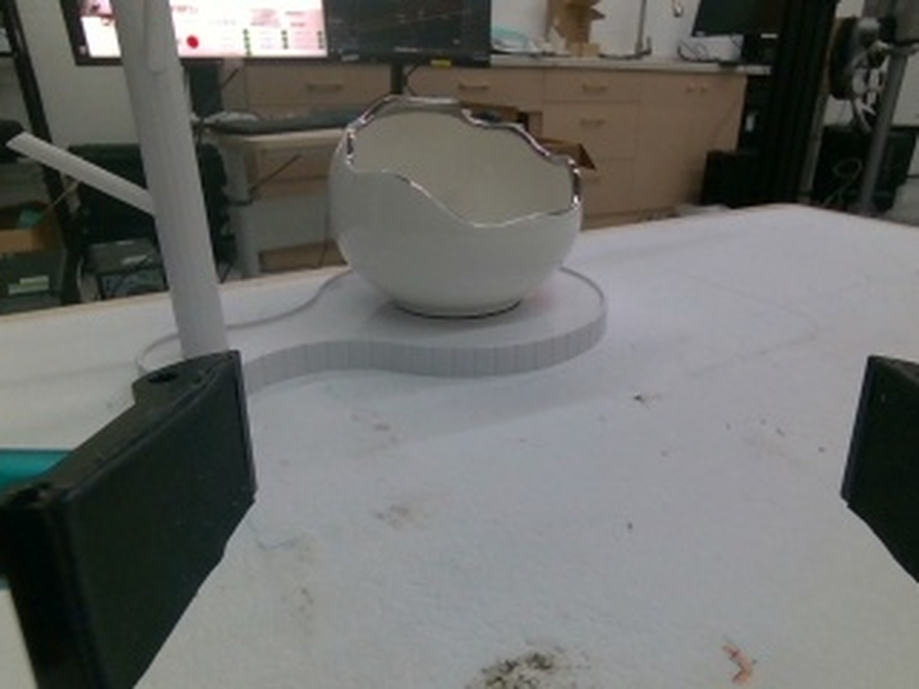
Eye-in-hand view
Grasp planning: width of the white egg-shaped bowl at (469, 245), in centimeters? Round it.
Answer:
12 cm
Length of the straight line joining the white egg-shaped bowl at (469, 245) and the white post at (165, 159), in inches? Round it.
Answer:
5 in
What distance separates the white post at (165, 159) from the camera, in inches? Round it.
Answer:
10 in
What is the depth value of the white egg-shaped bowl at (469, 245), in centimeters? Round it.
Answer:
29 cm
